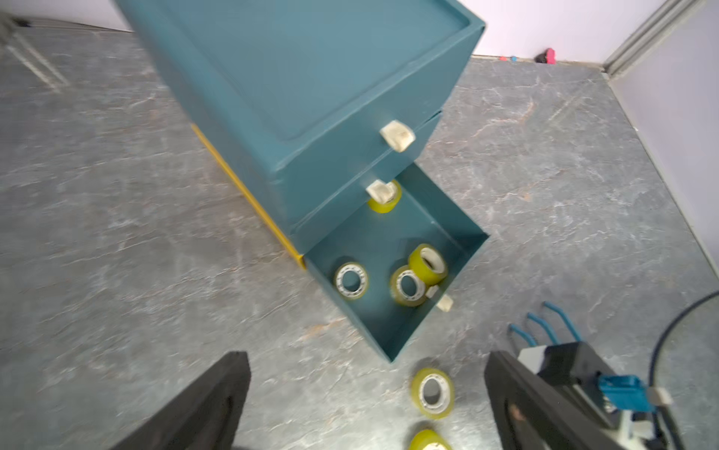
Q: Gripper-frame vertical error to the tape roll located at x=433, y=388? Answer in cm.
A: The TCP, moving up or down in the end effector's frame to center on the tape roll located at x=433, y=388, needs to go 20.7 cm down.
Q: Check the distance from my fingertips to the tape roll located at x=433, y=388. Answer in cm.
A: My estimate: 25.2 cm.
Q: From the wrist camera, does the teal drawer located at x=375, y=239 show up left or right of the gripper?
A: I'm going with right.
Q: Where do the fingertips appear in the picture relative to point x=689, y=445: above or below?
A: In the picture, the fingertips are above point x=689, y=445.
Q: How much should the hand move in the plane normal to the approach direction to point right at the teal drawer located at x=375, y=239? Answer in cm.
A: The gripper should go 1.8 cm to the right and 9.0 cm down.
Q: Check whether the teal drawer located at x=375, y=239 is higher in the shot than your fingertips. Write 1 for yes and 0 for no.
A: 1.
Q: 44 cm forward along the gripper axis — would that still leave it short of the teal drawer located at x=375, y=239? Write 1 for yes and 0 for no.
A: 0
